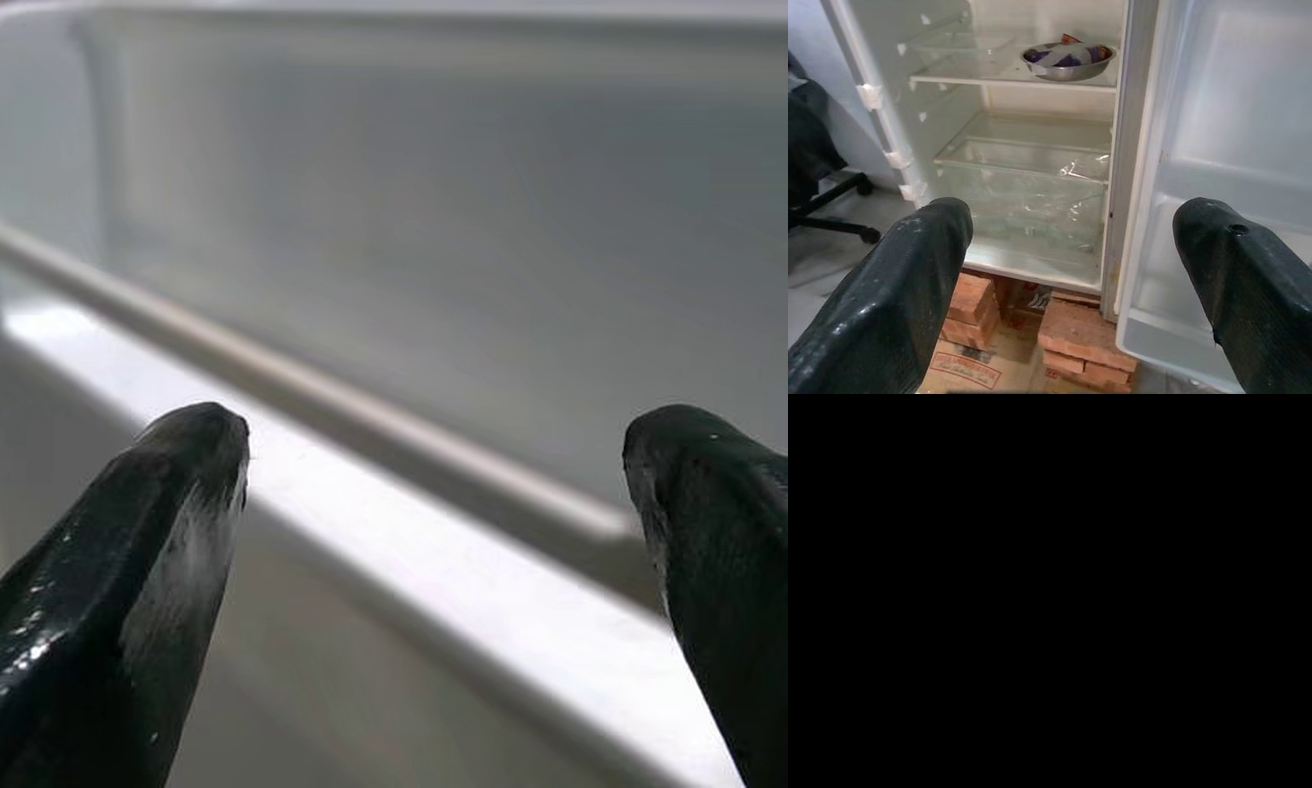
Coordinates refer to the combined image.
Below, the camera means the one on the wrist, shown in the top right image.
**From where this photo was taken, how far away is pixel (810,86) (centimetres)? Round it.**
Approx. 111 cm.

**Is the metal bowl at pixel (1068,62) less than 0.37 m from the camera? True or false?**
False.

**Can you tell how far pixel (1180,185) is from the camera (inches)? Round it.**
Approx. 15 in.

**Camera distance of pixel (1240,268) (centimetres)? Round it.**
Approx. 7 cm.

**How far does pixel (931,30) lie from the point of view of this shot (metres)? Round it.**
Approx. 0.65 m.

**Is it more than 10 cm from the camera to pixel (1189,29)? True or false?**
True.

